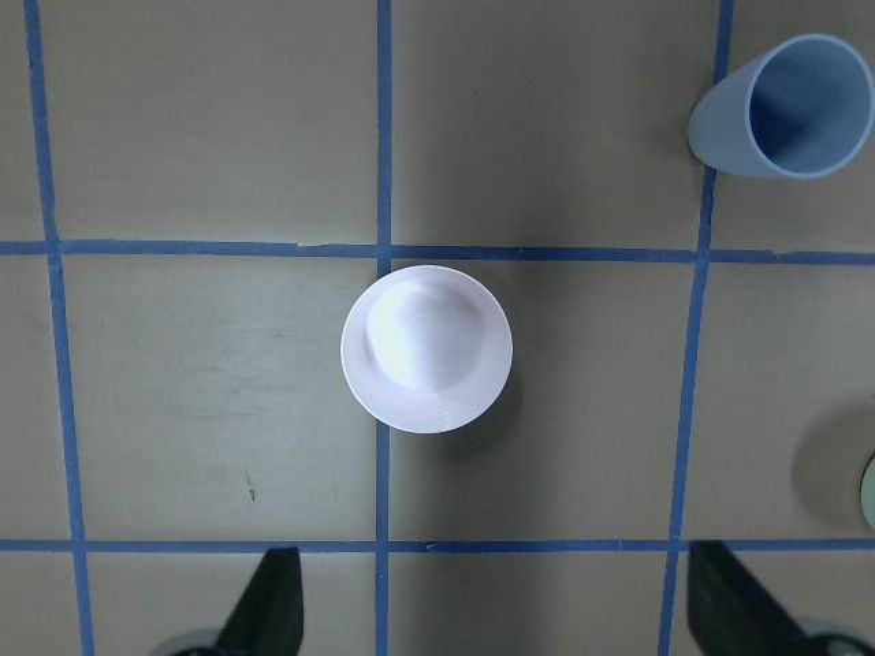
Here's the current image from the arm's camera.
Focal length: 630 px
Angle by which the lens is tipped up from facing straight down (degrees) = 11
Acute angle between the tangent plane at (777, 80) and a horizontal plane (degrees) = 84
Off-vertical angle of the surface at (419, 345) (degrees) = 89
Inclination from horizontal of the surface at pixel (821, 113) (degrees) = 82
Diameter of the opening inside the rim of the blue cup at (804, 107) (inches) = 2.8
